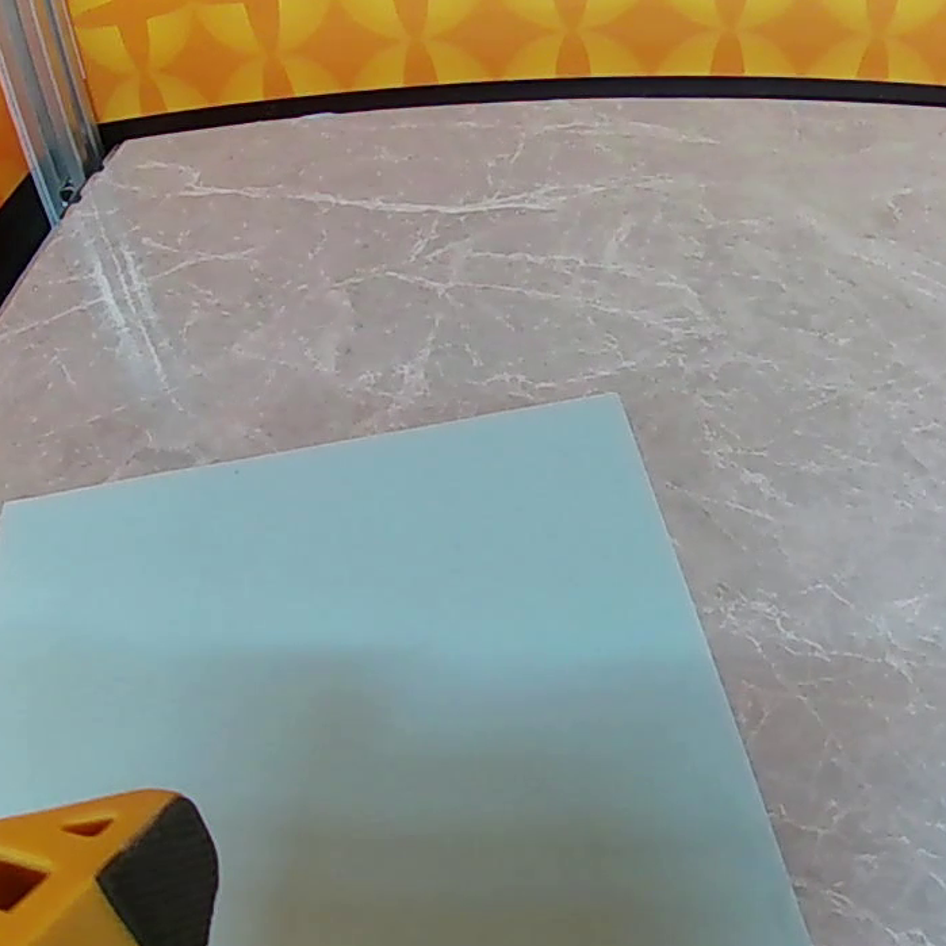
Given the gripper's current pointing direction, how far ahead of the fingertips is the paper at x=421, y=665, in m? 0.092 metres more.
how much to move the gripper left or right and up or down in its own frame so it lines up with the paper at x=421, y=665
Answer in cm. Go 2.5 centimetres to the left and 6.6 centimetres down.
